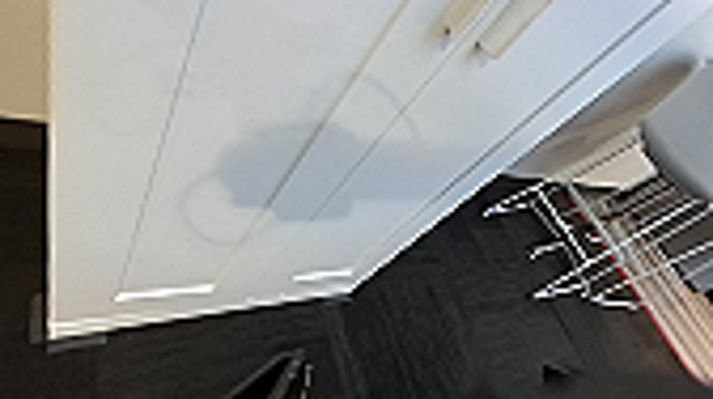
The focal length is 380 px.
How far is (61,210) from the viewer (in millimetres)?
492

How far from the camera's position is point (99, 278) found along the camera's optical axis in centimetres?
66.7

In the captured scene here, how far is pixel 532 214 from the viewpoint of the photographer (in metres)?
2.37

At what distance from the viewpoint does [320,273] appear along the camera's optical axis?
3.395ft

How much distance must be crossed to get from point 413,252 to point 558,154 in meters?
1.28

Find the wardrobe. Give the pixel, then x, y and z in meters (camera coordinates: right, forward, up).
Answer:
(269, 159), at (-0.117, 0.544, 0.073)

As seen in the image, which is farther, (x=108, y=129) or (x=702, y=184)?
(x=702, y=184)

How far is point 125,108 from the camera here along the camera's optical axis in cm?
38.9

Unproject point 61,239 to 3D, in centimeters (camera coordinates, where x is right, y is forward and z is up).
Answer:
(-41.9, 54.7, -4.3)

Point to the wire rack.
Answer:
(600, 239)

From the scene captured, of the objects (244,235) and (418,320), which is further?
(418,320)

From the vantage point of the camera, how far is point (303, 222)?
0.75 metres

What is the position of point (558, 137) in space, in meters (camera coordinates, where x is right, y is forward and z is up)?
(1.119, 2.051, 0.390)

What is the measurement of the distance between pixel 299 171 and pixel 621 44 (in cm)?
53.6

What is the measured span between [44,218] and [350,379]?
902 mm

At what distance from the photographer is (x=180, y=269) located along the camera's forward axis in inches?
29.32

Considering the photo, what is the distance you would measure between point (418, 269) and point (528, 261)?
838 mm

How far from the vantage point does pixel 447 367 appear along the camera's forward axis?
4.369ft

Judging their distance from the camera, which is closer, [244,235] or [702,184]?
[244,235]
